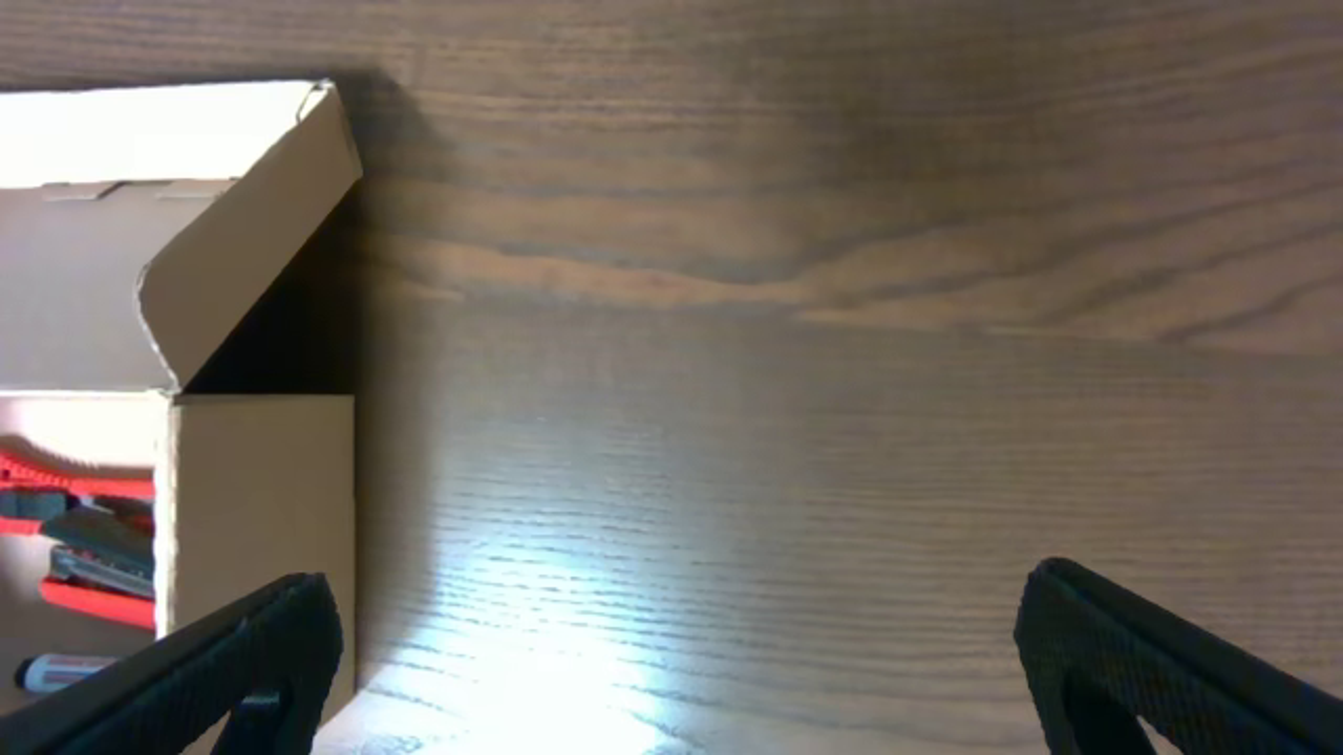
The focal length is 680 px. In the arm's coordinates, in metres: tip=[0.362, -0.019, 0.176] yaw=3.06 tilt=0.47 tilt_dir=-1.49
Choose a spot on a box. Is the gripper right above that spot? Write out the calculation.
Box: pixel (175, 185)
Going straight down, the gripper lands at: (706, 477)
Gap right in the picture ≈ -0.235 m
Gap up in the picture ≈ 0.125 m
Picture right, in the arm's axes = (cos(yaw), sin(yaw)) = (cos(3.06), sin(3.06)) = (-0.997, 0.082)
Picture up, in the arm's axes = (-sin(yaw), cos(yaw)) = (-0.082, -0.997)
Move = gap right * picture right + gap up * picture up = -0.235 * (-0.997, 0.082) + 0.125 * (-0.082, -0.997) = (0.224, -0.144) m
New position = tip + move = (0.362, -0.019) + (0.224, -0.144) = (0.586, -0.163) m
Length of the move = sqrt(0.224^2 + (-0.144)^2) = 0.266 m
Lined up (within 0.02 m)? 0.266 >= 0.02, so no
